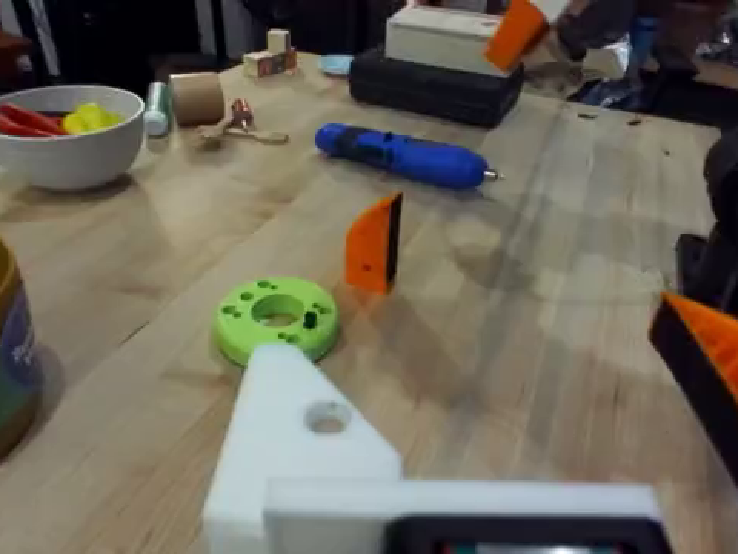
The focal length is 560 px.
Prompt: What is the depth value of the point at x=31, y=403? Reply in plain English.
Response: 34 cm from the camera.

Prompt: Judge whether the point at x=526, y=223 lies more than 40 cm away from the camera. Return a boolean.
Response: true

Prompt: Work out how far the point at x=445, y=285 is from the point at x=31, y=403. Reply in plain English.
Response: That's roughly 31 cm.

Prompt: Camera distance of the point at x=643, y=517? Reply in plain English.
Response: The point at x=643, y=517 sits about 10 cm away.

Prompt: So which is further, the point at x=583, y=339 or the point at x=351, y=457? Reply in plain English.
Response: The point at x=583, y=339, by depth.

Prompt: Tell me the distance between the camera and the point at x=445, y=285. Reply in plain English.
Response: 48 cm, roughly.

